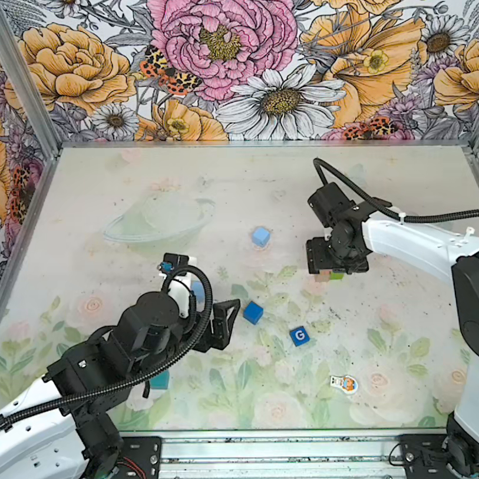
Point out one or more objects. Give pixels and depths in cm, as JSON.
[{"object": "blue letter G block", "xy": [299, 336], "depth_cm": 88.0}]
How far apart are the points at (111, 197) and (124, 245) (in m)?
0.152
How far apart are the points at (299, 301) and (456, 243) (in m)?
0.450
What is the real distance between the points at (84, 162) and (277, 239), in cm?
56.8
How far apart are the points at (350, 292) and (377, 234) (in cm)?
33.3
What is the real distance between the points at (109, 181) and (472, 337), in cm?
91.4
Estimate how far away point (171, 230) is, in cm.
106.4
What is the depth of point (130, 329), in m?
0.544
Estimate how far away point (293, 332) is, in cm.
89.0
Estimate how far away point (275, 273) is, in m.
0.989
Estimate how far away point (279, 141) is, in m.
1.288
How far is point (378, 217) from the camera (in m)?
0.669
